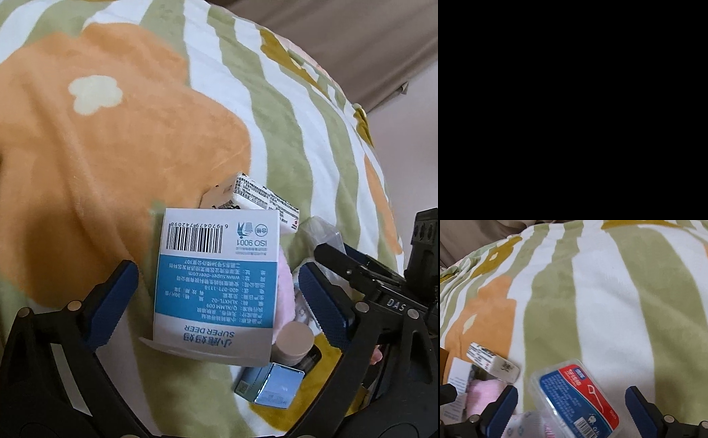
Operator: What's the depth to the red-and-blue label at 577,405? Tell me briefly.
Robot: 9.5 cm.
Operator: What distance separates the surface at 466,275 from the camera? Tell me briefly.
Robot: Somewhere near 52.9 cm.
Operator: Please report the distance between the lens and the surface at 569,285. Tell me briefly.
Robot: The camera is 18.0 cm from the surface at 569,285.
Operator: what depth is the surface at 479,236 at
Tell me briefly.
Robot: About 62.4 cm.
Operator: Estimate the distance between the camera and the surface at 523,437. Tell me briefly.
Robot: Roughly 9.1 cm.
Operator: Which of the surface at 668,368 and the surface at 482,259 is at the greater distance from the camera? Tell me briefly.
Robot: The surface at 482,259 lies farther out.
